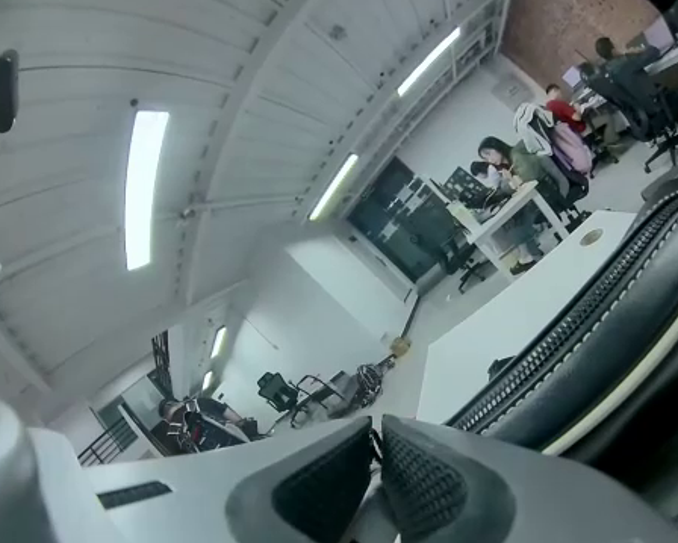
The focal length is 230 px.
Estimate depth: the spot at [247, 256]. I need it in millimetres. approx. 3830 millimetres
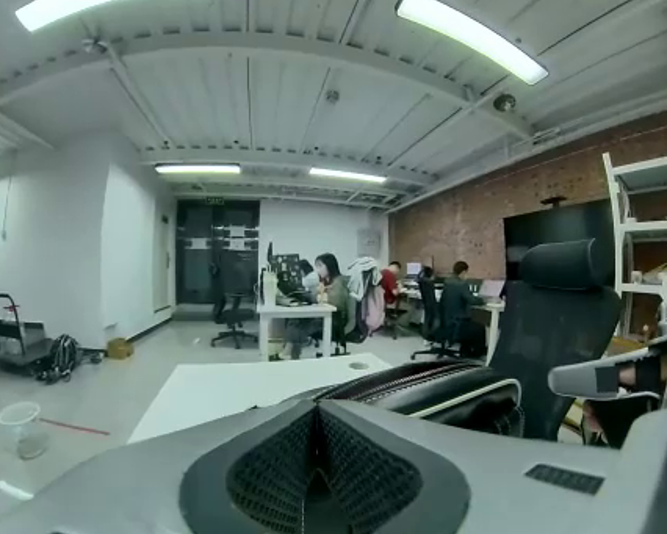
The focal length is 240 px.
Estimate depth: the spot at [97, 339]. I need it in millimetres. approx. 1918 millimetres
